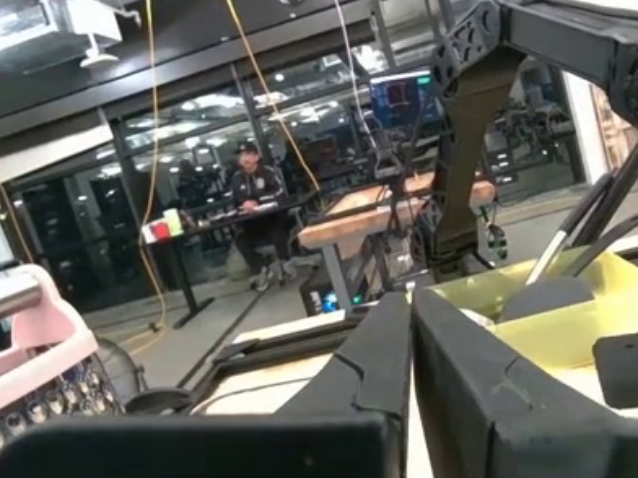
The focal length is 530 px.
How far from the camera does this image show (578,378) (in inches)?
19.93

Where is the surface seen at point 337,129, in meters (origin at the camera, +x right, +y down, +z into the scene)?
(0.151, -0.846, 4.042)

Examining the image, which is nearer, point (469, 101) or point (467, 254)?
point (469, 101)

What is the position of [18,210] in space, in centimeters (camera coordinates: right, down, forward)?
(-257.3, -24.9, 474.7)

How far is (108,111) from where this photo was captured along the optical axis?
4.497m

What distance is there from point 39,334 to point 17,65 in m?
4.720

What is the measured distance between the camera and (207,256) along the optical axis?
4313 millimetres

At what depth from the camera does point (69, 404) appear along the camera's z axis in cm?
36.4

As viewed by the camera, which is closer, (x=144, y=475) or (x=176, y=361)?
(x=144, y=475)

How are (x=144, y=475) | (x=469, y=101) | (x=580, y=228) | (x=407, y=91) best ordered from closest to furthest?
(x=144, y=475), (x=469, y=101), (x=580, y=228), (x=407, y=91)

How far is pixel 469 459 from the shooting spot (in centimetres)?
6.7

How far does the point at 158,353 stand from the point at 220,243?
3.364 ft

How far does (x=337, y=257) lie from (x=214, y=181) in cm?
247.7

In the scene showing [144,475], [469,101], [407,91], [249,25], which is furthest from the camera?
[249,25]

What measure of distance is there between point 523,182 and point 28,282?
3757mm

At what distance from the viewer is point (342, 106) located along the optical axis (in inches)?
158.25

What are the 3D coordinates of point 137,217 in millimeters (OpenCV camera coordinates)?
(-1514, -188, 4574)

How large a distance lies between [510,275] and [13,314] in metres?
0.560

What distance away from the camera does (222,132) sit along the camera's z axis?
4.332m

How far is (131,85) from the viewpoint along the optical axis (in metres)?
4.435

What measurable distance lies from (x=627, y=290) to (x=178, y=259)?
389.1 cm

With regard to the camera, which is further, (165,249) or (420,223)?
(165,249)

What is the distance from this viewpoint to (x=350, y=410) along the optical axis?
6.1 centimetres
